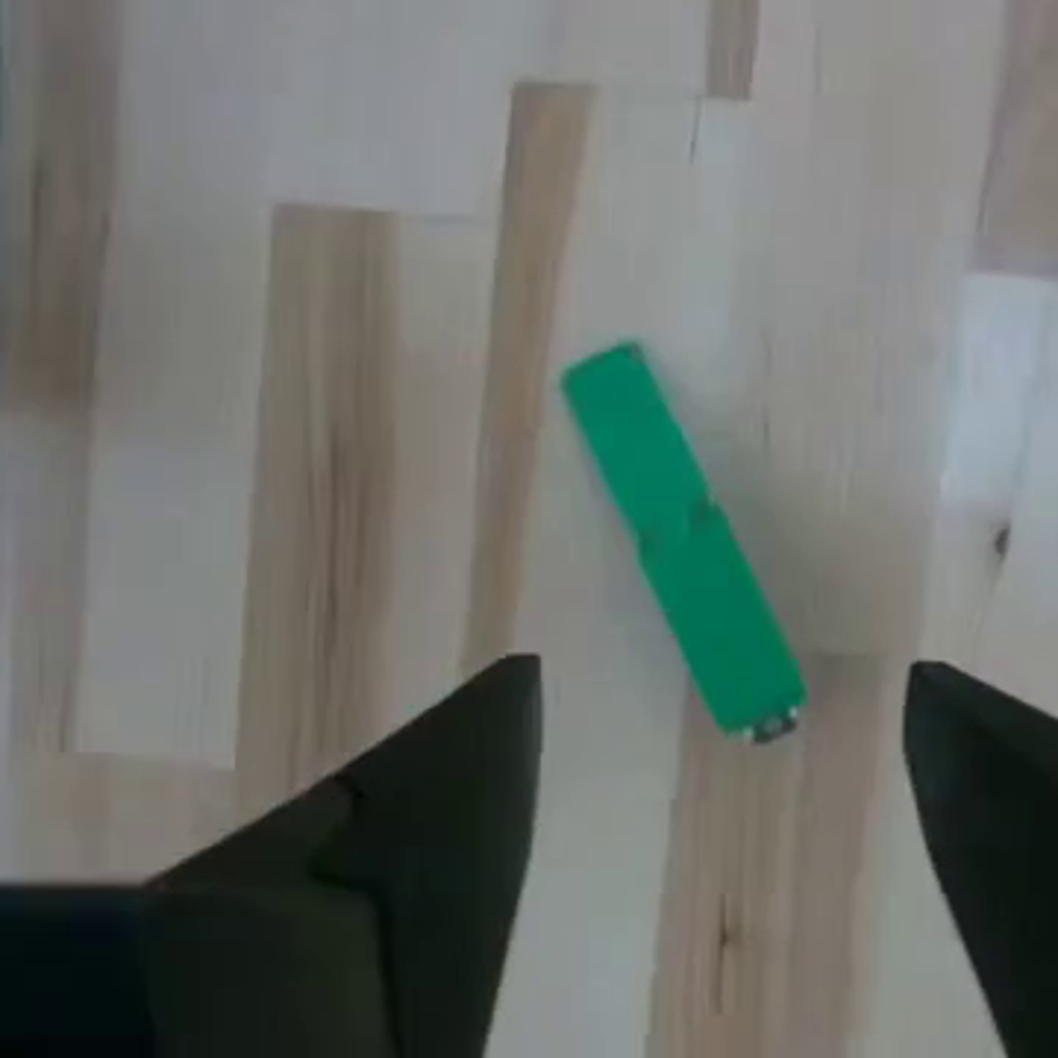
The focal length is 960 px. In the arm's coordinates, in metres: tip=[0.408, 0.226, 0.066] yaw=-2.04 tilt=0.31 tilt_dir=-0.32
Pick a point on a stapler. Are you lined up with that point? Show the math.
Stapler: pixel (683, 577)
Going straight down, the gripper lands at: (714, 622)
Error right in the image ~ -0.005 m
Error up in the image ~ 0.008 m
Image right, in the arm's axes = (cos(yaw), sin(yaw)) = (cos(-2.04), sin(-2.04)) = (-0.452, -0.892)
Image up, in the arm's axes = (-sin(yaw), cos(yaw)) = (0.892, -0.452)
Move = error right * image right + error up * image up = -0.005 * (-0.452, -0.892) + 0.008 * (0.892, -0.452) = (0.009, 0.001) m
New position = tip + move = (0.408, 0.226) + (0.009, 0.001) = (0.417, 0.227) m
Distance to move = sqrt(0.009**2 + 0.001**2) = 0.009 m
Lined up (within 0.02 m)? 0.009 < 0.02, so yes
